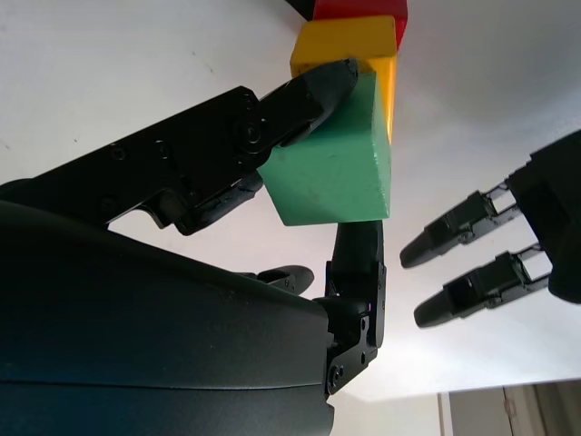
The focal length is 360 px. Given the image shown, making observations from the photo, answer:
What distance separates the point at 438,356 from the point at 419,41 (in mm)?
457

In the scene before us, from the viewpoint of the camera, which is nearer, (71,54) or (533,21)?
(533,21)

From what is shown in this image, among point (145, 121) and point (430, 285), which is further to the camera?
point (430, 285)

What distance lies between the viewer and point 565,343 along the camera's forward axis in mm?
453

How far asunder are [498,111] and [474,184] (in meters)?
0.07

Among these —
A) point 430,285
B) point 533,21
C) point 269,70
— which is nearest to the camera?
point 533,21

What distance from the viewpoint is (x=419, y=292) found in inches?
16.46

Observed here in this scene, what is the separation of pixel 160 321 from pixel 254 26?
0.751ft

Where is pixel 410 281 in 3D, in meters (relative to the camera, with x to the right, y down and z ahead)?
(0.128, 0.070, 0.404)

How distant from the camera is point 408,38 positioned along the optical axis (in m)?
0.23

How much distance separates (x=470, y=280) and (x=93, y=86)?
0.33 metres

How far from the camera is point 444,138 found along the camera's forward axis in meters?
0.27

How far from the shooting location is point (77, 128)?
32.9cm

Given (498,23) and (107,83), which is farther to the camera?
(107,83)

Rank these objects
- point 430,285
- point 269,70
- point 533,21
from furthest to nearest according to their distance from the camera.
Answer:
1. point 430,285
2. point 269,70
3. point 533,21

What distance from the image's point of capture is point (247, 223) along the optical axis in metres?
0.38

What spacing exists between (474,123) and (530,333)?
12.99 inches

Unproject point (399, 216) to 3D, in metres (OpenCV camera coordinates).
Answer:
(0.096, -0.002, 0.337)

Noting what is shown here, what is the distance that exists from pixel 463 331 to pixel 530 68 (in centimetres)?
34.8

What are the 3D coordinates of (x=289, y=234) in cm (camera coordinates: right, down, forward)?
(-1.0, 1.7, 38.4)

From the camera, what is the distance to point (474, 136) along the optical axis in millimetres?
265

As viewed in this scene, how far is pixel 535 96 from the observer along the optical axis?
23.8cm

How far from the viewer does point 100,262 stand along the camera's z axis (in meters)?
0.05
